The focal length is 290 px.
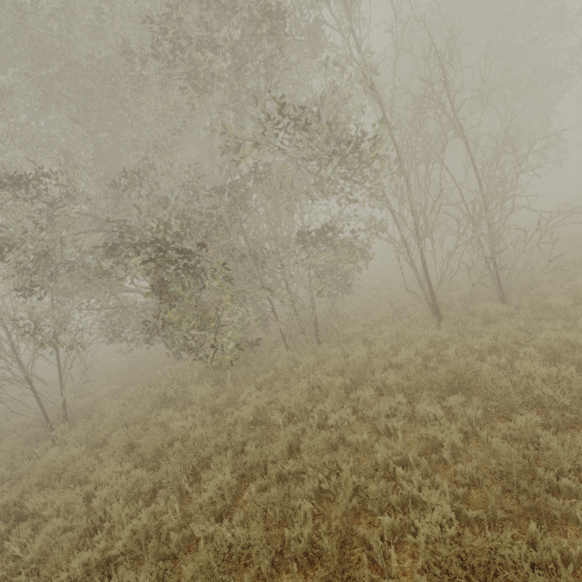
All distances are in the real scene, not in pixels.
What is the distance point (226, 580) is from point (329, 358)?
6.00m

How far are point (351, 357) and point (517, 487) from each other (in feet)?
13.8

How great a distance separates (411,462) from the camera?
4.27m

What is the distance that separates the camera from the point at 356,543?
3688mm

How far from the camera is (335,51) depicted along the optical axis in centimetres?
712

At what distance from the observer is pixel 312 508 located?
13.1 ft

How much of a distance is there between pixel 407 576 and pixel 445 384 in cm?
319

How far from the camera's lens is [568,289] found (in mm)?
8406

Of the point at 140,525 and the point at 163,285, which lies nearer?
the point at 140,525

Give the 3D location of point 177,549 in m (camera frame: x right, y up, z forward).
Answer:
(-1.64, -3.76, 4.23)

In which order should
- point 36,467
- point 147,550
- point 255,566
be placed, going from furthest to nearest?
point 36,467 > point 147,550 > point 255,566

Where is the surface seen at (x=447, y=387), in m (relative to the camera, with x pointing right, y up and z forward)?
(3.08, -1.90, 5.71)

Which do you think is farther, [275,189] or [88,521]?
[275,189]

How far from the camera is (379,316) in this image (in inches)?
397

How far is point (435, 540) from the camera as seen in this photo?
3.12 meters

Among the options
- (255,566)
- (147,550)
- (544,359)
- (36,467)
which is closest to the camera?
(255,566)

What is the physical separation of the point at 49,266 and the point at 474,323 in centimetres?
1154

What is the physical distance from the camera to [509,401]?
486cm

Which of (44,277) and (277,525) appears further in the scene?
(44,277)

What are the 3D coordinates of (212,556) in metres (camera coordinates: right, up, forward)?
(-1.01, -3.40, 3.72)

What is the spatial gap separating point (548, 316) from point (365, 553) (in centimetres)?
710

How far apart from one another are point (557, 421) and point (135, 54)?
11.1m

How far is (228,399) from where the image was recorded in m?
7.70
